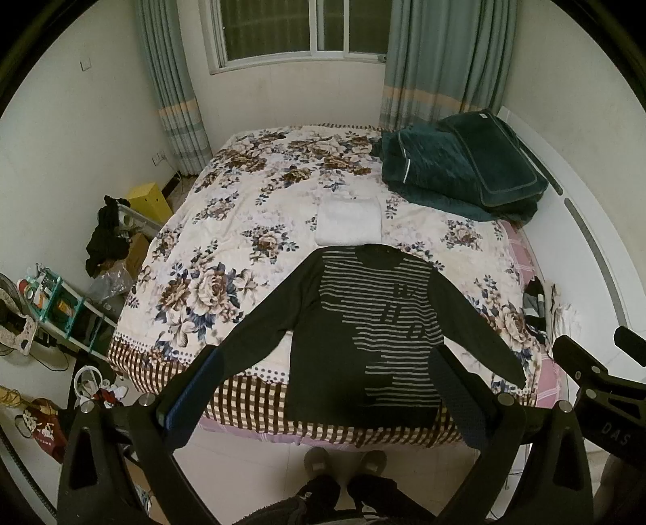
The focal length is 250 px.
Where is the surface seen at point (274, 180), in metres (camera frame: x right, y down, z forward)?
(-0.220, -0.442, 1.101)

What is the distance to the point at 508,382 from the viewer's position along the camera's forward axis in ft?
1.722

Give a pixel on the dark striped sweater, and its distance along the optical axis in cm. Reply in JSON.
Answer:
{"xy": [363, 318], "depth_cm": 66.4}

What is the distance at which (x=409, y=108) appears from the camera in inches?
50.81

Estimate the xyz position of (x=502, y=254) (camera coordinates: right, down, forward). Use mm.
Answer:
(739, -79, 809)

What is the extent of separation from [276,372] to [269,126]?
1.744 metres

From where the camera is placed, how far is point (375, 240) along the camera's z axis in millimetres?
853

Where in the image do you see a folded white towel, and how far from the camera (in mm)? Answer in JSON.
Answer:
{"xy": [349, 220], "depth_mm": 902}

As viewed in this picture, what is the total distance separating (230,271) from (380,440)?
28.12 inches

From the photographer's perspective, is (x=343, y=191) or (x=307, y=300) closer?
(x=307, y=300)

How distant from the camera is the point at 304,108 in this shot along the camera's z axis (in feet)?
4.825

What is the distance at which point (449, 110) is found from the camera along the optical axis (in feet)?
3.971

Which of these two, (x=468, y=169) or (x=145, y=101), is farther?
(x=145, y=101)

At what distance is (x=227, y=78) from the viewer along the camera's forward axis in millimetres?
1292

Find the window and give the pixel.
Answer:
[306, 28]

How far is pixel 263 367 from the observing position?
0.608 metres

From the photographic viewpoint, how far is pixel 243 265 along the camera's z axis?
2.788 feet

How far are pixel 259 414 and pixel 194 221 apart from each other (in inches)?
32.93

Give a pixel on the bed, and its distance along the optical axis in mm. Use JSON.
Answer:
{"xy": [226, 258], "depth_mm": 867}

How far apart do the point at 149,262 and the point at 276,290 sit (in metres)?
0.640

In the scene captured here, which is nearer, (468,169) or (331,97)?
(468,169)
